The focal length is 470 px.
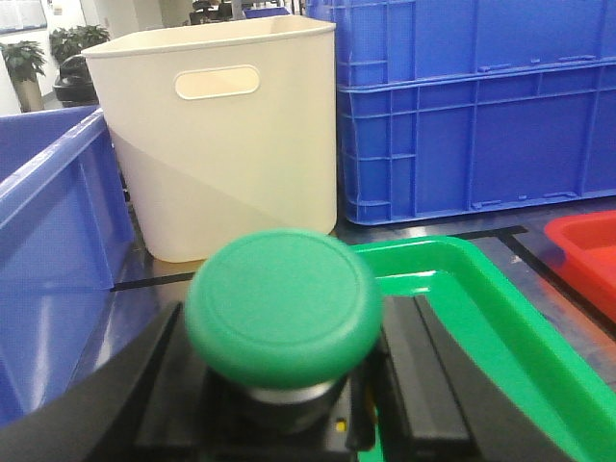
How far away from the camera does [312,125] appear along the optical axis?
0.476 m

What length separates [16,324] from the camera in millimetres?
303

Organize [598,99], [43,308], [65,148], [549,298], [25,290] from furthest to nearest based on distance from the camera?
[598,99], [549,298], [65,148], [43,308], [25,290]

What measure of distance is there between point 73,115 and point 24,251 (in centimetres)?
24.4

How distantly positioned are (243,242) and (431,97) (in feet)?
1.485

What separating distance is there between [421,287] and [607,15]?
0.344m

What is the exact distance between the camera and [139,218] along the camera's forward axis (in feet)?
1.670

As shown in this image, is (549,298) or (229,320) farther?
(549,298)

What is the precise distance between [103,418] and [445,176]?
51.9 cm

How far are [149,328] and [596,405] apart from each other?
28.4cm

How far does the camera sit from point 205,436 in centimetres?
8.0

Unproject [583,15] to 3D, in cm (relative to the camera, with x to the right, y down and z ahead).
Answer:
(29.3, -20.0, 48.8)

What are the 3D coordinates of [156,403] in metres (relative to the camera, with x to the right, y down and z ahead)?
(-0.025, 0.034, 0.084)

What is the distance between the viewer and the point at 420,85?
49.2 cm

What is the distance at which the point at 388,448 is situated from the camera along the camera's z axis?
0.286 ft

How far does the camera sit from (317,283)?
0.088 metres

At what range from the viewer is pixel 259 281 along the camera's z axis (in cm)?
8.8

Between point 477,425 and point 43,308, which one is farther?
point 43,308

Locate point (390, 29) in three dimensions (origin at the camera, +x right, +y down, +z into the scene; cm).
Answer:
(9.3, -18.1, 47.6)

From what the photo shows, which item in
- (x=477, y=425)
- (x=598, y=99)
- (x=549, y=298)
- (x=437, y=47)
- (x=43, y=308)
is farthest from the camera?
(x=598, y=99)

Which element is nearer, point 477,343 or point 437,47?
point 477,343

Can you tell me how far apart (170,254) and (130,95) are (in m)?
0.173

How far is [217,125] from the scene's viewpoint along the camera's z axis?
45.7cm
